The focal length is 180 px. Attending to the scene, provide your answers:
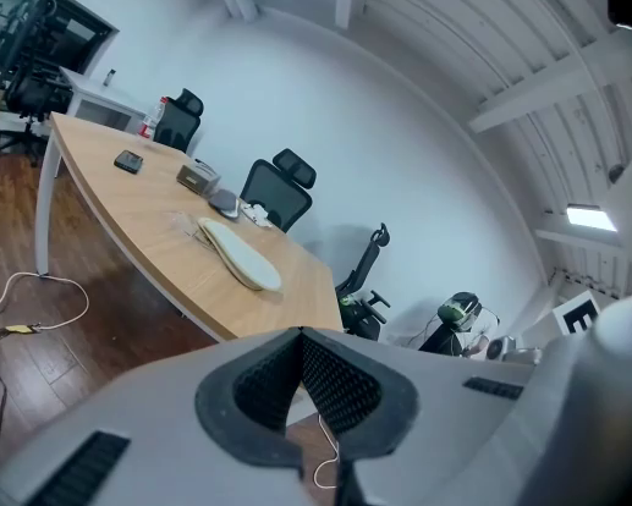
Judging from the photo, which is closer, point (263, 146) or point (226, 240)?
point (226, 240)

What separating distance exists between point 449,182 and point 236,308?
228.9cm

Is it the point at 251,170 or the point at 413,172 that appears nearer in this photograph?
the point at 251,170

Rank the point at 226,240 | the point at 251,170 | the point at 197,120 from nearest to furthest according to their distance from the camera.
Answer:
the point at 226,240 → the point at 251,170 → the point at 197,120

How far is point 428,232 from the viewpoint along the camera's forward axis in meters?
1.856

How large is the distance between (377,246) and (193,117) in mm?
2132

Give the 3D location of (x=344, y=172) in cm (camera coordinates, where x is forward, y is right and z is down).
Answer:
(169.1, 28.2, -77.0)

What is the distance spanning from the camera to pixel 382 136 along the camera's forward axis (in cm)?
160.0

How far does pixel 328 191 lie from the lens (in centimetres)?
173.0

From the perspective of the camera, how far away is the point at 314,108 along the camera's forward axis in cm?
152.3

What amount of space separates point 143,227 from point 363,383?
41.7 centimetres

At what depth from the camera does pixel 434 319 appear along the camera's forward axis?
2.060 meters

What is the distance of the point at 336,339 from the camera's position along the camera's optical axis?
0.326 feet

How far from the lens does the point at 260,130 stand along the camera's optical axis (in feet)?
5.130

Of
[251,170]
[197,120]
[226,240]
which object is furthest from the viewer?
[197,120]

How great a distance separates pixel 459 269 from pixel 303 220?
1921 millimetres

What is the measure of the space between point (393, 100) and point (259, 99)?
136.9 centimetres

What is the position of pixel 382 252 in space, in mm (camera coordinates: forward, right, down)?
(1888, 685, -2)

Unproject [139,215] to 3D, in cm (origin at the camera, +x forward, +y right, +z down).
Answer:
(28.0, -36.1, -7.3)

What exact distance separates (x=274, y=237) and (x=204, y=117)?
182.3cm

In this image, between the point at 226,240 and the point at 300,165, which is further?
the point at 300,165

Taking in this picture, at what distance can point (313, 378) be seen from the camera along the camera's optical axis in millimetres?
97

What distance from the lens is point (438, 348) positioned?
1.575 metres
